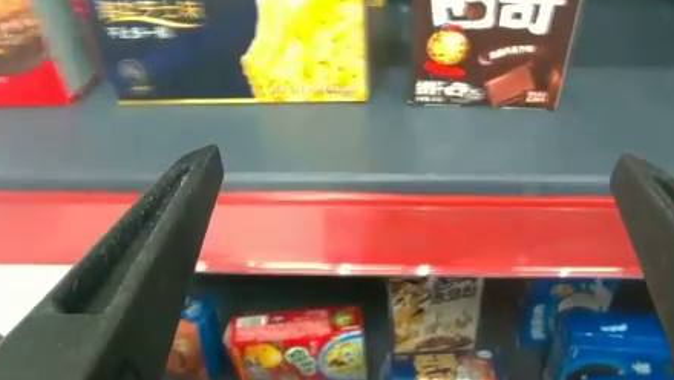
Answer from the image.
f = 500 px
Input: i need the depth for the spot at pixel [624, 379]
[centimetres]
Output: about 46.2 centimetres
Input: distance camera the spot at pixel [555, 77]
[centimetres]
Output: about 28.9 centimetres
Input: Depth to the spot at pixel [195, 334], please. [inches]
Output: about 24.1 inches
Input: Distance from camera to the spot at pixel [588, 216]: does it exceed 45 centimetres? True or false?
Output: false
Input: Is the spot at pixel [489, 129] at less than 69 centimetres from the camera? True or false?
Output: true
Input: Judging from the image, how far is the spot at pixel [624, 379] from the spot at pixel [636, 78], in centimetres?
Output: about 30.1 centimetres
